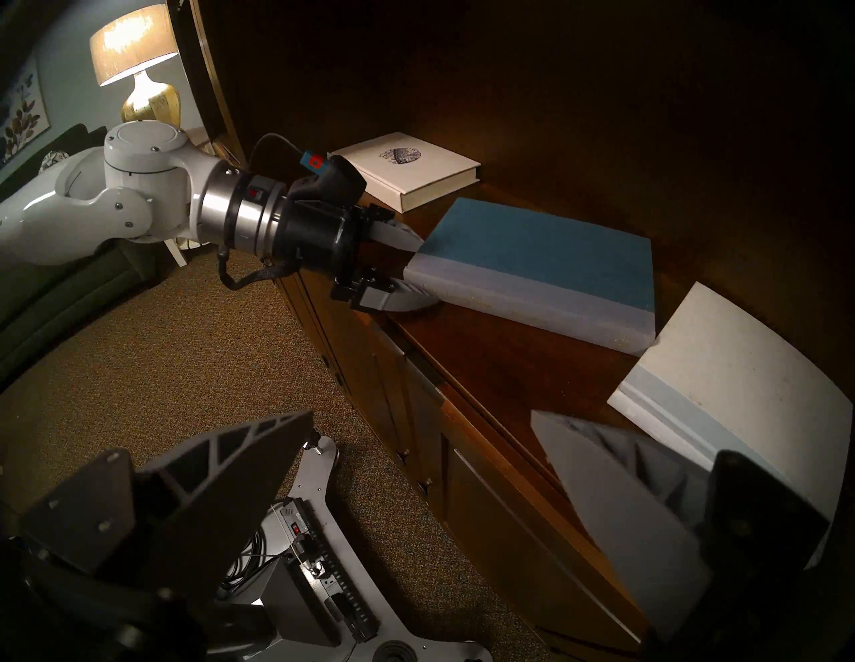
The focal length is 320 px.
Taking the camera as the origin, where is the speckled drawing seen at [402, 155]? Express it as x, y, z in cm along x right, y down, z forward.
(-3.3, -29.6, 53.7)

